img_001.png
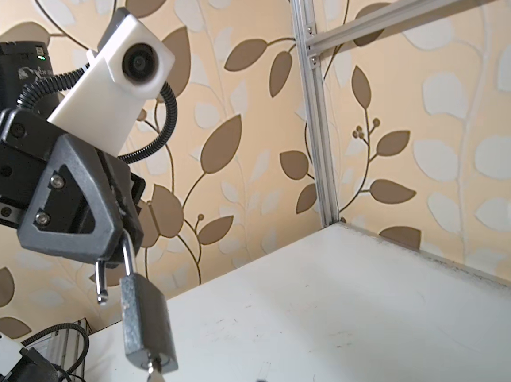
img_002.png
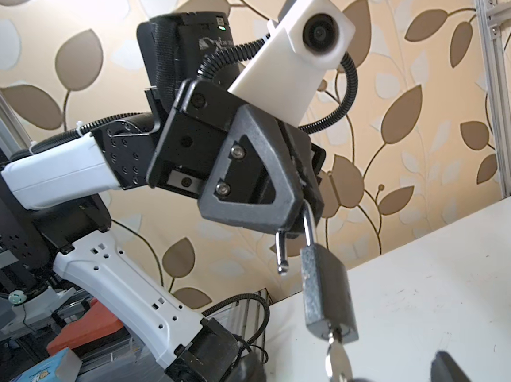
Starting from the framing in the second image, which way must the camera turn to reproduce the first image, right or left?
Right.
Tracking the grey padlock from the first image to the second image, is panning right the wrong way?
No.
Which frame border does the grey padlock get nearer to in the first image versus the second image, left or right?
Left.
